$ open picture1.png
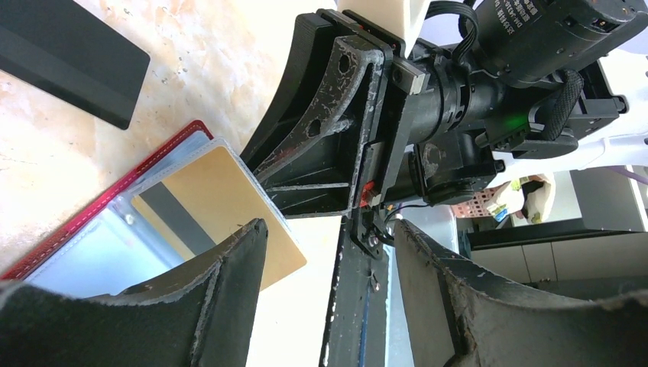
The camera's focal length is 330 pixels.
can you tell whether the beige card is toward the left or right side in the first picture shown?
Left.
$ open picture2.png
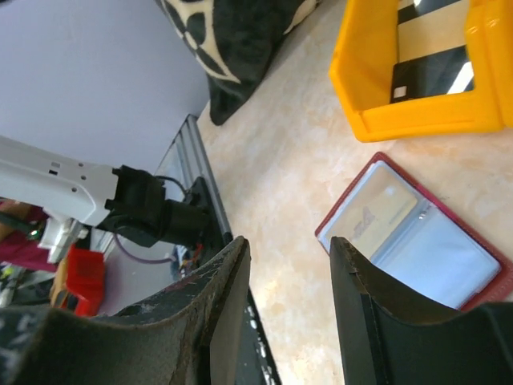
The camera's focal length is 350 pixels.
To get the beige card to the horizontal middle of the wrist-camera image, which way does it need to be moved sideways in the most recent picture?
Left.
